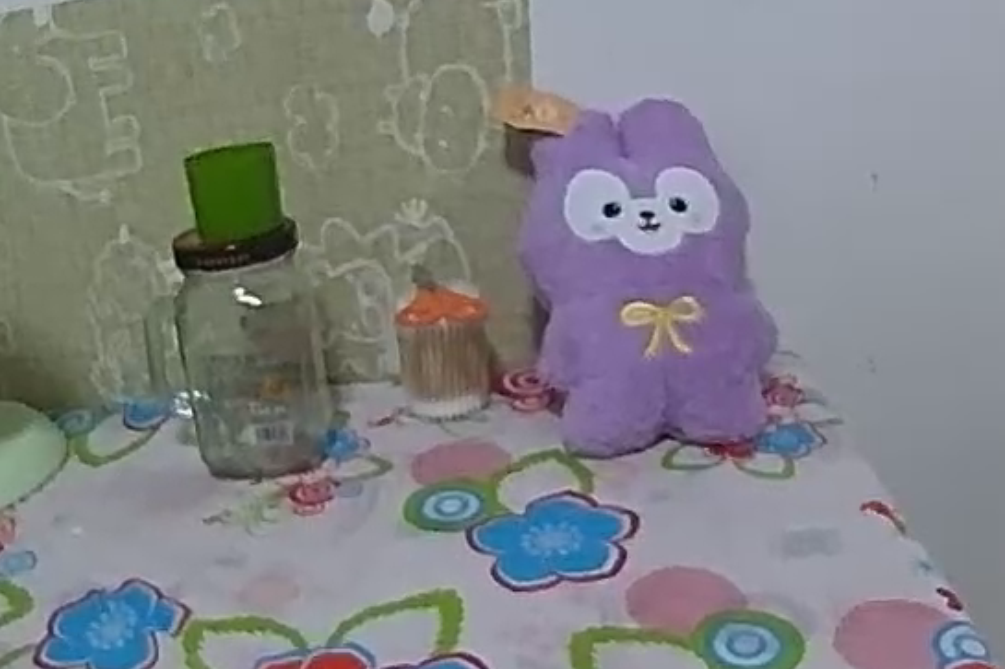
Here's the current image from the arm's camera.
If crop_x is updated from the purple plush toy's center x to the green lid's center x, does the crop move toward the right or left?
left

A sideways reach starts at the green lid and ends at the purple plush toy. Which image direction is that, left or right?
right

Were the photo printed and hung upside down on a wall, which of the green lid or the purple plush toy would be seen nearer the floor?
the green lid

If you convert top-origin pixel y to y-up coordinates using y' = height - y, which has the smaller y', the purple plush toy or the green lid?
the purple plush toy

